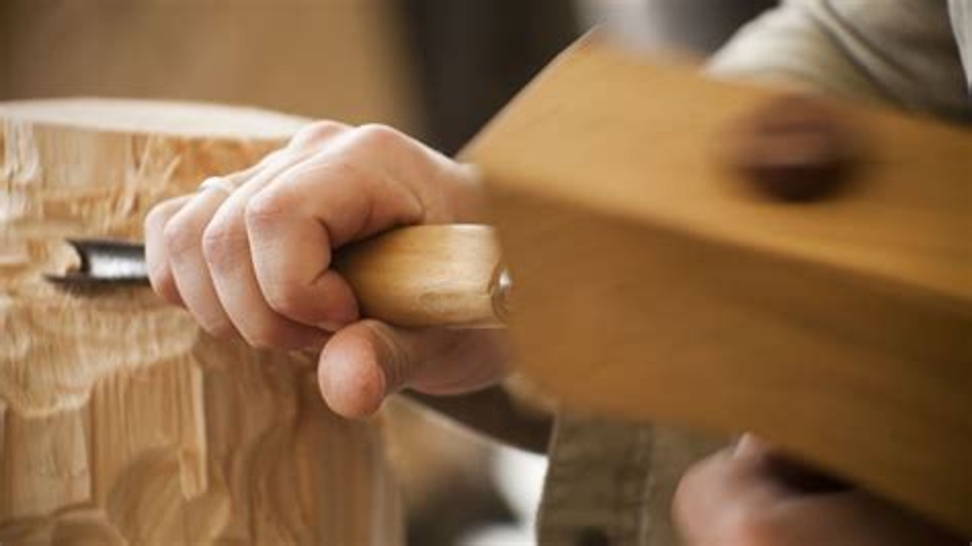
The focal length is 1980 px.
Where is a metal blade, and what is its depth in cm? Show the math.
Position in the image: (105, 263)
Opposite edges: (46, 276), (144, 259)
Span in the image = √((144 - 46)² + (276 - 259)²) = 99 px
Real span ≈ 4.2 cm
Distance from the camera = focal length · real span / span in the image = 1980 · 4.2 / 99 = 84.0 cm
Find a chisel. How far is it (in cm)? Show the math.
Position in the image: (372, 269)
Opposite edges: (52, 274), (507, 278)
Span in the image = √((507 - 52)² + (278 - 274)²) = 455 px
Real span ≈ 17.3 cm
Distance from the camera = focal length · real span / span in the image = 1980 · 17.3 / 455 = 75.3 cm
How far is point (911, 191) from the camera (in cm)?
55.0
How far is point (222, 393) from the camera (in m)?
0.844
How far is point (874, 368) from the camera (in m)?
0.553
